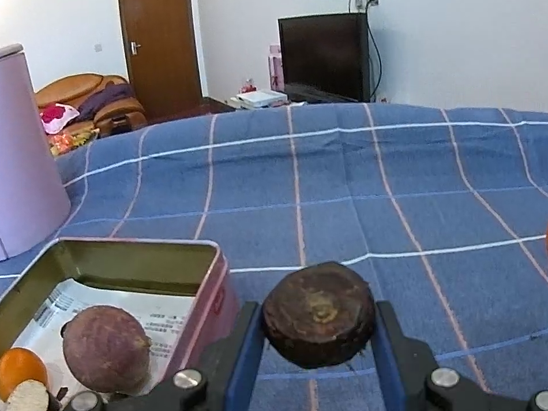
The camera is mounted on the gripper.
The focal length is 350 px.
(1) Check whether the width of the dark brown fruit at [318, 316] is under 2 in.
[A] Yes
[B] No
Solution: A
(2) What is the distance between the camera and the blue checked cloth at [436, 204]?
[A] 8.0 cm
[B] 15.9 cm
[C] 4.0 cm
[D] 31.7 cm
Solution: D
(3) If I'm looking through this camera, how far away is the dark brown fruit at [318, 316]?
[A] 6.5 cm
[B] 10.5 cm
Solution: B
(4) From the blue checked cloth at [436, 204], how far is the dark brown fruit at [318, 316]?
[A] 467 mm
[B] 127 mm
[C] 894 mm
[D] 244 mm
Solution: D
